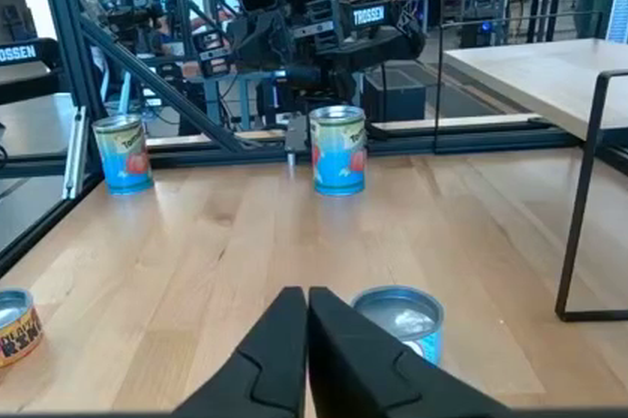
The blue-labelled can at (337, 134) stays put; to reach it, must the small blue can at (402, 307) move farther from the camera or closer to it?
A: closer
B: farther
B

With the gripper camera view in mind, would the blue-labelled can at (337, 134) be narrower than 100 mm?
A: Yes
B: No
A

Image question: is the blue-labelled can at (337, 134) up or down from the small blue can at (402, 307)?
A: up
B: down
A

